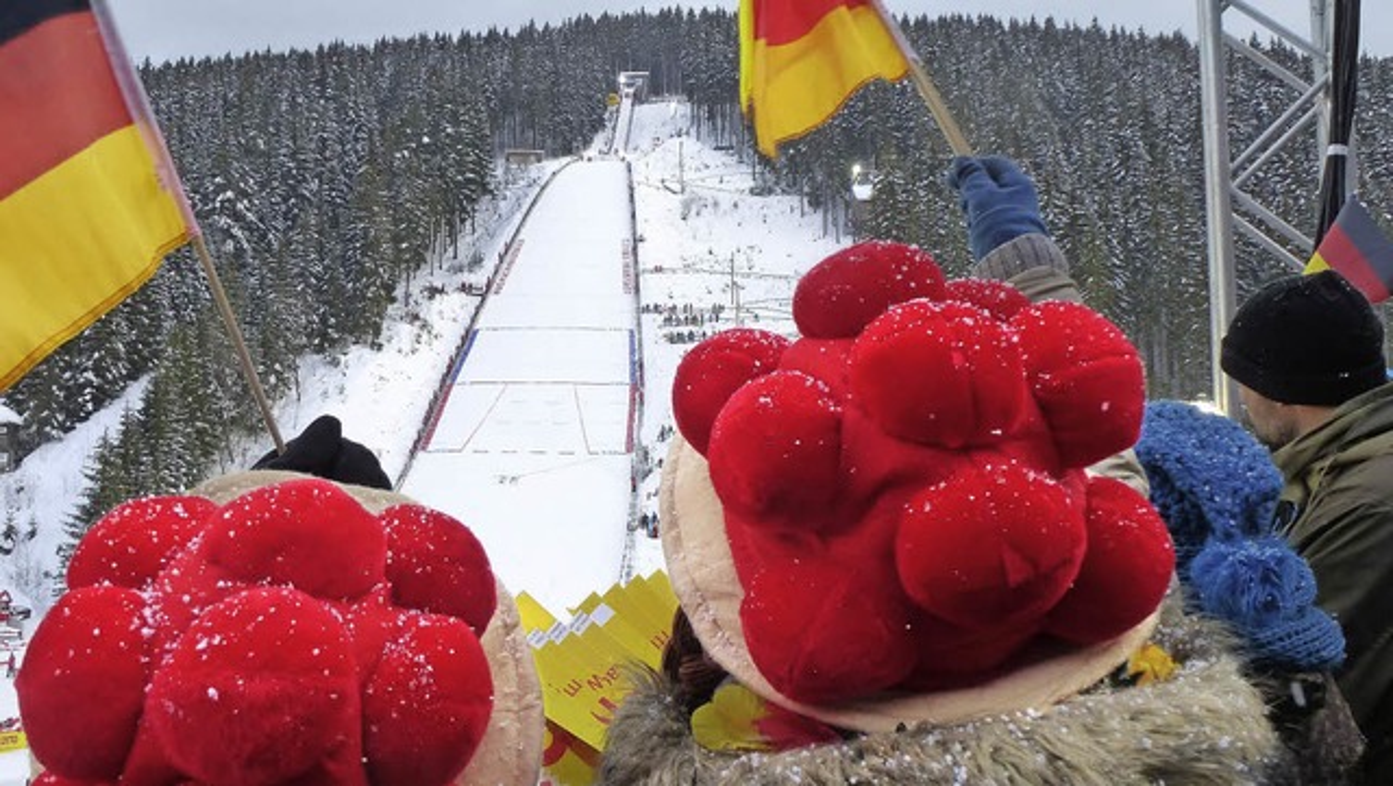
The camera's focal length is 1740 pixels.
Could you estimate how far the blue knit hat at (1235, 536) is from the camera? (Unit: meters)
1.574 m.
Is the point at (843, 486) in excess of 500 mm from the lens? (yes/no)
Yes.
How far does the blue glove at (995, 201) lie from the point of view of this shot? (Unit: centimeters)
204.6 cm.
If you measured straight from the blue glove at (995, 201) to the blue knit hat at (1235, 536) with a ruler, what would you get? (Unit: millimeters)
606 mm.
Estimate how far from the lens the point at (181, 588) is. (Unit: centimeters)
126.9 cm.
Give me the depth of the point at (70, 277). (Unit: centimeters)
196.5 cm.
